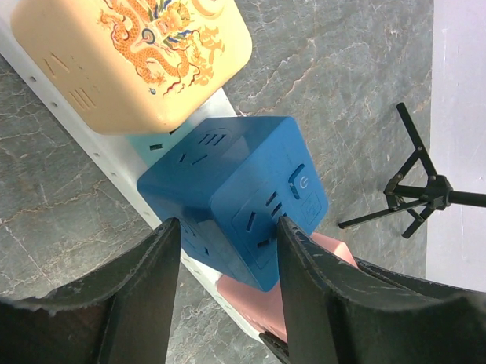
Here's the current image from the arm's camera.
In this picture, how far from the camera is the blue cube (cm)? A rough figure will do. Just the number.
13
